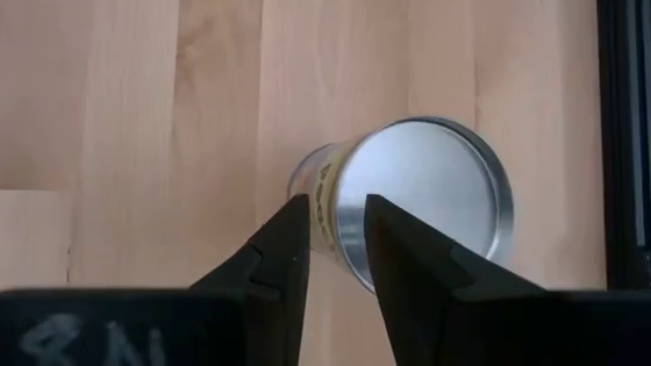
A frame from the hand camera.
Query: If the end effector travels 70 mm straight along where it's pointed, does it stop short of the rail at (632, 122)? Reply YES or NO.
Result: YES
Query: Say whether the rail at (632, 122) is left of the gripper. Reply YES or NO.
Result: NO
